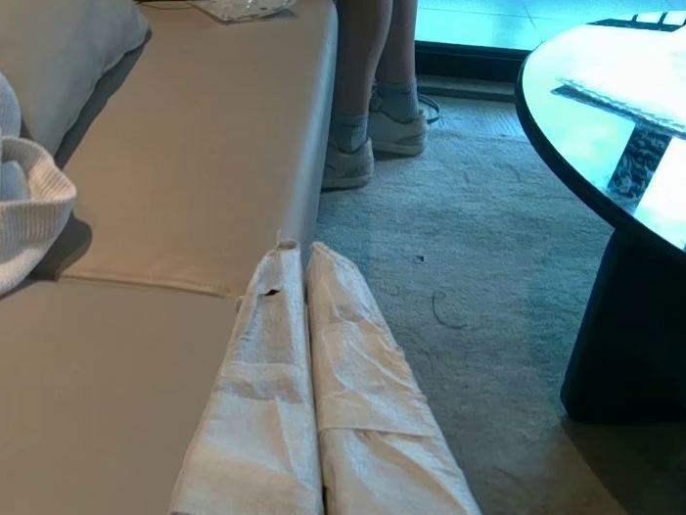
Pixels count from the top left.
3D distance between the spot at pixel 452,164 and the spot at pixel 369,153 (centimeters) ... 23.2
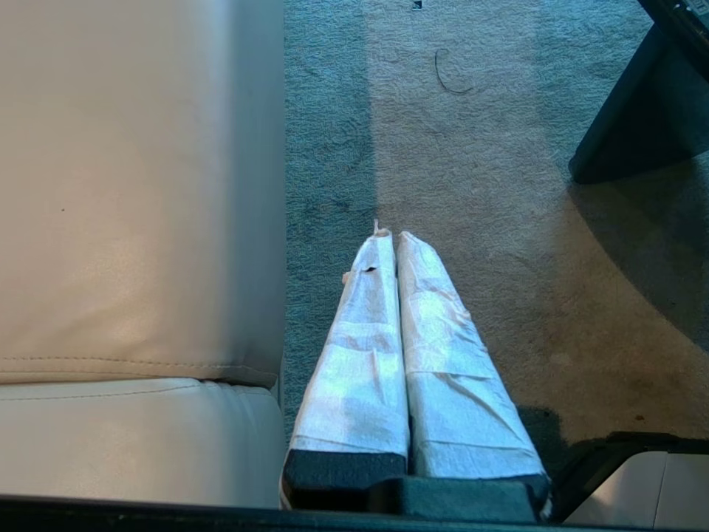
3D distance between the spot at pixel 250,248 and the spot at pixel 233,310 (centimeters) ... 4.9
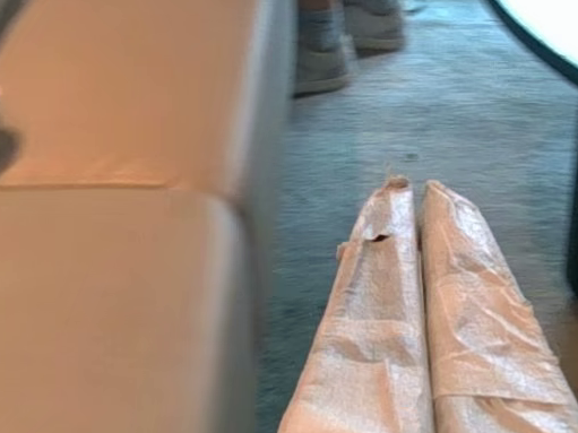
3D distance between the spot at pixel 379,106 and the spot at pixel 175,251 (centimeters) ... 99.3
